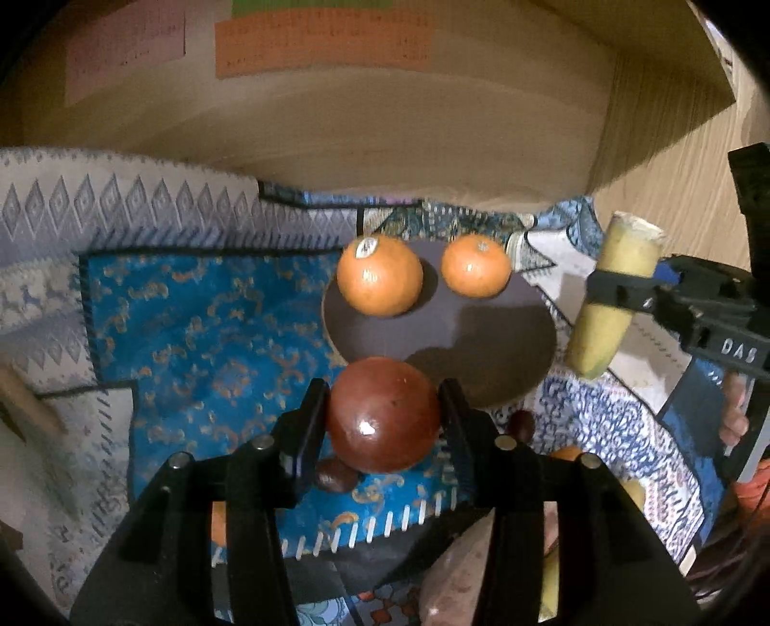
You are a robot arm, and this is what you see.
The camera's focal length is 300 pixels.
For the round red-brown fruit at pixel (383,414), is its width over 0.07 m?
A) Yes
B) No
B) No
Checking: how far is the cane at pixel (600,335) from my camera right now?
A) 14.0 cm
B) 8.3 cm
A) 14.0 cm
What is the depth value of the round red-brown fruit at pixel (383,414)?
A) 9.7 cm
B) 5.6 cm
A) 9.7 cm
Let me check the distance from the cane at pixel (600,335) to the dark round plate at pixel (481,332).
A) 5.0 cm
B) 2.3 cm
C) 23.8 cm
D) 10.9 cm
D) 10.9 cm
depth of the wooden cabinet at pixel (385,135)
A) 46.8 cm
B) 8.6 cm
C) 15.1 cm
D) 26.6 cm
D) 26.6 cm
